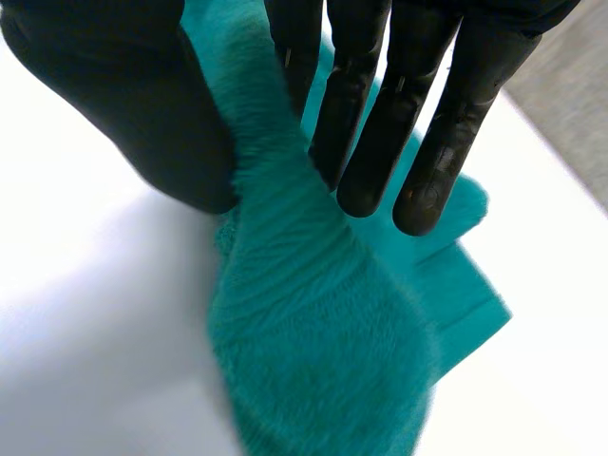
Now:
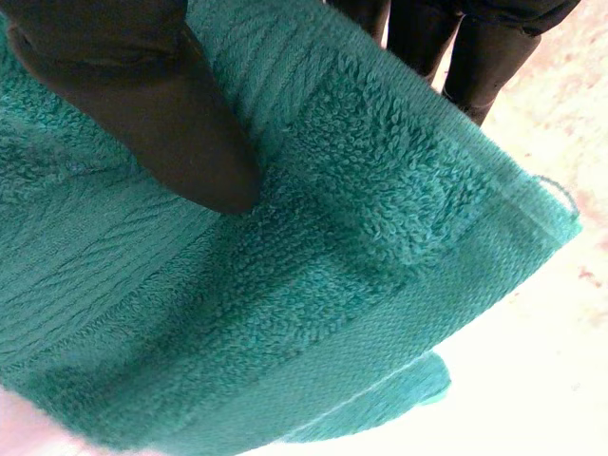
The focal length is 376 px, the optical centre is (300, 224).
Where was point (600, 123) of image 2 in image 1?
out of view
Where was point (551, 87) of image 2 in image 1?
out of view
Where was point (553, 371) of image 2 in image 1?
out of view
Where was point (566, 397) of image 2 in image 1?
out of view
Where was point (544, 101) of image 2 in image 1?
out of view
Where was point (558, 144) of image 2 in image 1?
out of view
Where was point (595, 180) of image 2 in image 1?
out of view
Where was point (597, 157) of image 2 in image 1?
out of view
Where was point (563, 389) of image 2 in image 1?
out of view
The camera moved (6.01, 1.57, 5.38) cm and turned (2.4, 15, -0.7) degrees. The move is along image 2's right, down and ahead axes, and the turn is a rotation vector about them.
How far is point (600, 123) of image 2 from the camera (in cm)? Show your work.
In image 1: out of view, so can't triangulate
Estimated depth ≈ 46.7 cm
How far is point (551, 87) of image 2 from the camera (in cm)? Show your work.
In image 1: out of view, so can't triangulate
Estimated depth ≈ 48.8 cm
